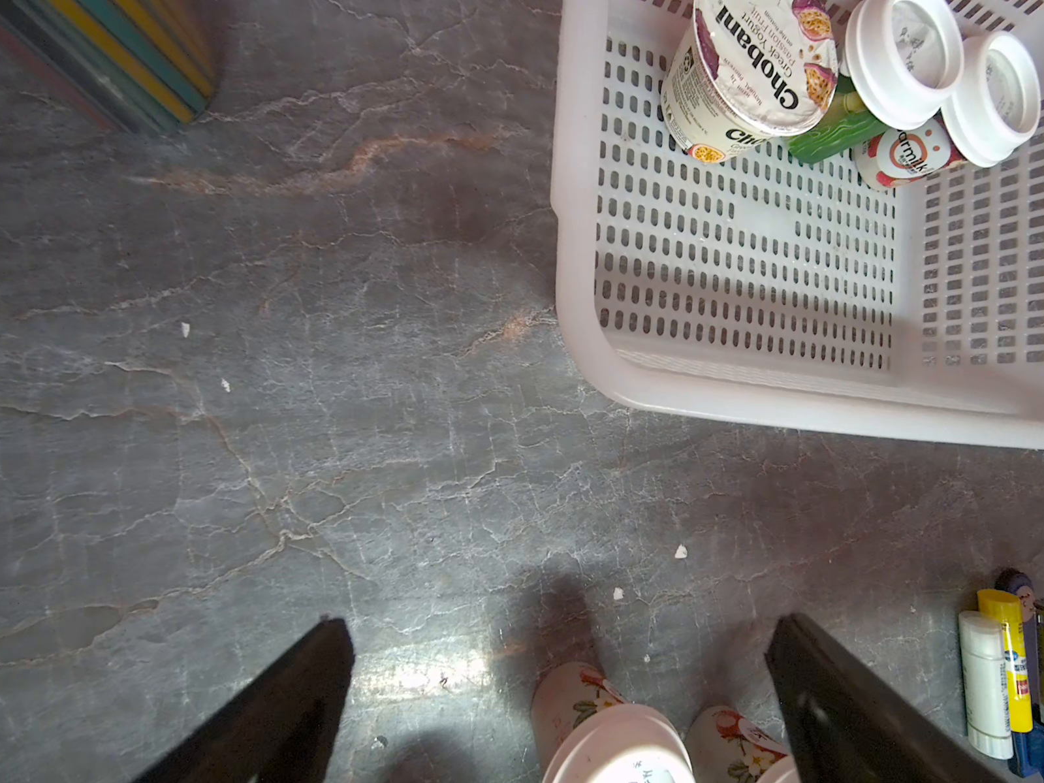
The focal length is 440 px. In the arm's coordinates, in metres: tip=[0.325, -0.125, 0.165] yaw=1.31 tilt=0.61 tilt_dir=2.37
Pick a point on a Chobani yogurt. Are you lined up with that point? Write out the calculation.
Chobani yogurt: pixel (751, 79)
Going straight down, the gripper lands at: (470, 504)
Gap right in the image ≈ 0.137 m
Gap up in the image ≈ 0.211 m
Image right, in the arm's axes = (cos(yaw), sin(yaw)) = (cos(1.31), sin(1.31)) = (0.258, 0.966)
Image up, in the arm's axes = (-sin(yaw), cos(yaw)) = (-0.966, 0.258)
Move = gap right * image right + gap up * image up = 0.137 * (0.258, 0.966) + 0.211 * (-0.966, 0.258) = (-0.168, 0.187) m
Goal = tip + move = (0.325, -0.125) + (-0.168, 0.187) = (0.157, 0.062) m
Length of the move = sqrt((-0.168)^2 + 0.187^2) = 0.251 m
Lined up (within 0.02 m)? 0.251 >= 0.02, so no
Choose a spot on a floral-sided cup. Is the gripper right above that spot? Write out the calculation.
Floral-sided cup: pixel (734, 752)
Going straight down, the gripper lands at: (470, 504)
Gap right in the image ≈ 0.144 m
Gap up in the image ≈ -0.135 m
Image right, in the arm's axes = (cos(yaw), sin(yaw)) = (cos(1.31), sin(1.31)) = (0.258, 0.966)
Image up, in the arm's axes = (-sin(yaw), cos(yaw)) = (-0.966, 0.258)
Move = gap right * image right + gap up * image up = 0.144 * (0.258, 0.966) + (-0.135) * (-0.966, 0.258) = (0.168, 0.104) m
Goal = tip + move = (0.325, -0.125) + (0.168, 0.104) = (0.493, -0.021) m
Length of the move = sqrt(0.168^2 + 0.104^2) = 0.198 m
Lined up (within 0.02 m)? 0.198 >= 0.02, so no
